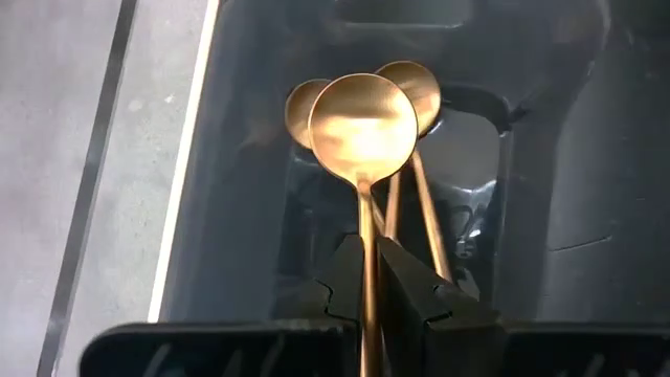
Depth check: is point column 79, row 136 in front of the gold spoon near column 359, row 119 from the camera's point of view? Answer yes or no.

no

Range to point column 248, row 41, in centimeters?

20 centimeters

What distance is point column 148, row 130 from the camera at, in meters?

1.20 meters

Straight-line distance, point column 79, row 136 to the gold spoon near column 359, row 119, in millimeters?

1551 millimeters

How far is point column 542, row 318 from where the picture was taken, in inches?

6 inches

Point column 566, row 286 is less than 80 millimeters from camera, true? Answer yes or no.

no

